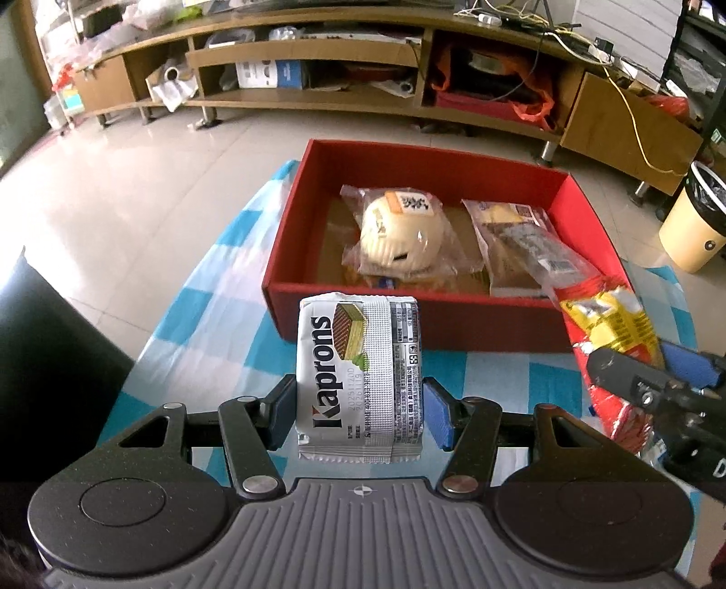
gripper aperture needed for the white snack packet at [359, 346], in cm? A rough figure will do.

About 5 cm across.

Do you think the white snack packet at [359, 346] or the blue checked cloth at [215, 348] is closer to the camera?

The white snack packet, I think.

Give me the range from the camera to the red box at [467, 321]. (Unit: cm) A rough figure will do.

About 22 cm from the camera.

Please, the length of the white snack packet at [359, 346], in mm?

About 75 mm.

